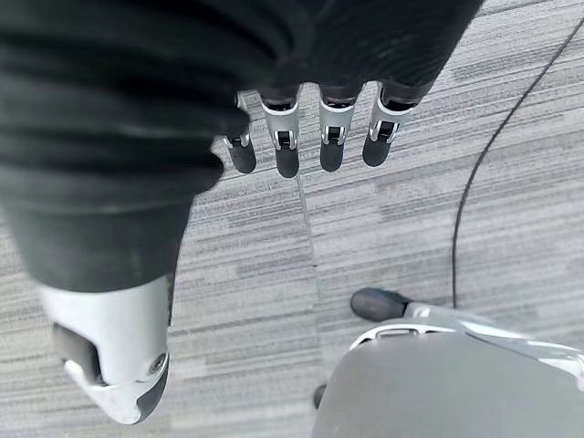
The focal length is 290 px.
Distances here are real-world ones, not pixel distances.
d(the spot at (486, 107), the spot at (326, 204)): 34.9 centimeters.
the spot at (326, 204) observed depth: 59.8 centimeters.
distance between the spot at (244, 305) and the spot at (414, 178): 43.5 centimeters.
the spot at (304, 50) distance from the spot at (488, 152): 62.5 centimeters.
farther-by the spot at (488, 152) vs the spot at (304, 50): 47.5 centimeters.
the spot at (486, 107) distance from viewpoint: 54.4 centimeters.
